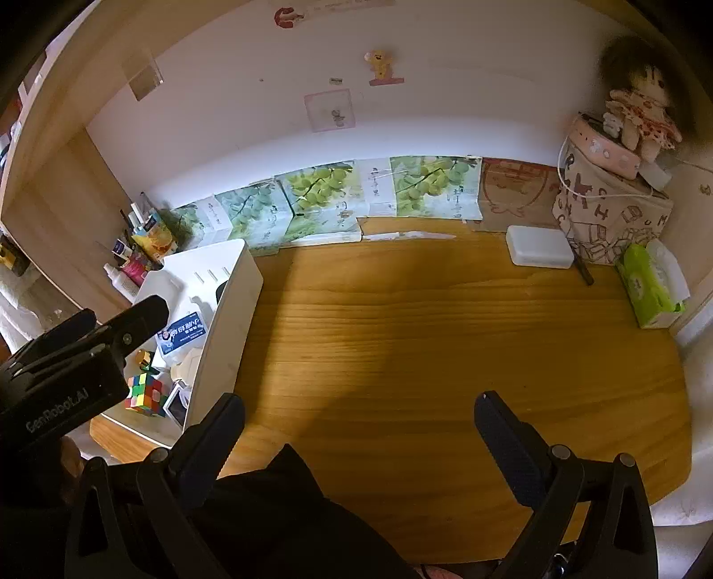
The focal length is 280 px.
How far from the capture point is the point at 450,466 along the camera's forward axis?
0.252m

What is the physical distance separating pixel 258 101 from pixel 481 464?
58.7cm

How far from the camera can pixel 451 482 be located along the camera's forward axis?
0.243 m

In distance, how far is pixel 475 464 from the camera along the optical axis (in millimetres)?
248

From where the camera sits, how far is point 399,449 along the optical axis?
27.4 cm

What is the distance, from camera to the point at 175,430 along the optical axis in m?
0.323

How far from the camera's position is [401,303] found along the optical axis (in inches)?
14.63

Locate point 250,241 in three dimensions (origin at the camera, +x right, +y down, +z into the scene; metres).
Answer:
(-0.225, -0.149, 0.514)

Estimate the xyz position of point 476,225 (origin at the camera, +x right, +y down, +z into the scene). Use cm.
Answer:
(19.6, -15.3, 42.3)

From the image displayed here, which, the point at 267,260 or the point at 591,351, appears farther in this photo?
the point at 267,260

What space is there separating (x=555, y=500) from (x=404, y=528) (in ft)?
0.834

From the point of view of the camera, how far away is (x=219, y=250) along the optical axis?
1.318 ft

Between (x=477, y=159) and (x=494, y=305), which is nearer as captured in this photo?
(x=494, y=305)

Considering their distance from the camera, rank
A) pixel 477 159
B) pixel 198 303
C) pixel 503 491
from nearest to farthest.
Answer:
pixel 503 491 → pixel 477 159 → pixel 198 303

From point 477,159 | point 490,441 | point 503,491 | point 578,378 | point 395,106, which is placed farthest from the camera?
point 477,159

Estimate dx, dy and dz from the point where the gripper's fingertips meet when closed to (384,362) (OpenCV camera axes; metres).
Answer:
(0.027, 0.022, 0.202)

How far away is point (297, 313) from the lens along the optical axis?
0.393 m

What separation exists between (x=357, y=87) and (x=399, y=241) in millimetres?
261

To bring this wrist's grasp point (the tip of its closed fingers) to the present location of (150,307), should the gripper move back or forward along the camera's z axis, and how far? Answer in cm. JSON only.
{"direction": "back", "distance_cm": 2.1}

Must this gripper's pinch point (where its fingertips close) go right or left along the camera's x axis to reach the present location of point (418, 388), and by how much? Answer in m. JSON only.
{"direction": "right", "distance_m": 0.065}

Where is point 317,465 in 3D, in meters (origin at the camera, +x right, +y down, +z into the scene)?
(-0.050, 0.171, 0.278)

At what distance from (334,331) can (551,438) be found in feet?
1.020

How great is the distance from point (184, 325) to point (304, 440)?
25.7 centimetres

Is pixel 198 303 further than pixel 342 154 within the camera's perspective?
Yes

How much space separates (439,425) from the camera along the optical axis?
279mm

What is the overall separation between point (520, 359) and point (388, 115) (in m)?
0.394

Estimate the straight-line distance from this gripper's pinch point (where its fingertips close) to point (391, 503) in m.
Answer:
0.202
